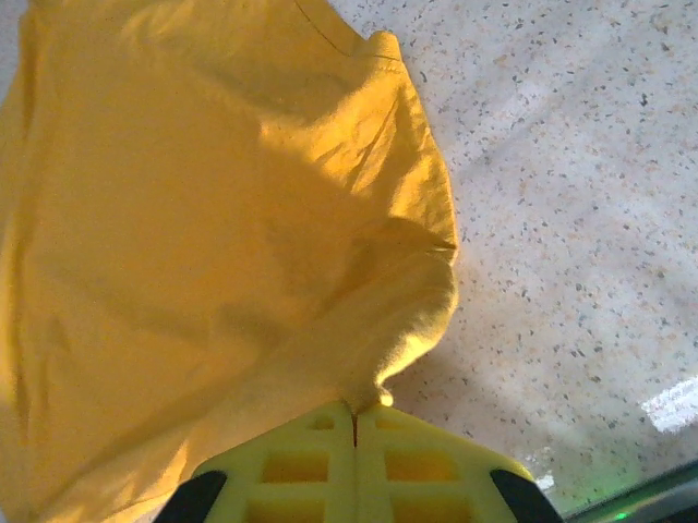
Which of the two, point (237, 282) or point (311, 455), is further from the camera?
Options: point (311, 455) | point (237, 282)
point (237, 282)
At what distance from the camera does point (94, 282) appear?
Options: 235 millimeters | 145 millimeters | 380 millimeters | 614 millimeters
380 millimeters
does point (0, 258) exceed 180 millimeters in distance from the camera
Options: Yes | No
Yes
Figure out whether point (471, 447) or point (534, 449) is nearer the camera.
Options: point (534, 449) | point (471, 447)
point (471, 447)
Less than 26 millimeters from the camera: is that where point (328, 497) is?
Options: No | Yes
No
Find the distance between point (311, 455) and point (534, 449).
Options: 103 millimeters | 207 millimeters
207 millimeters
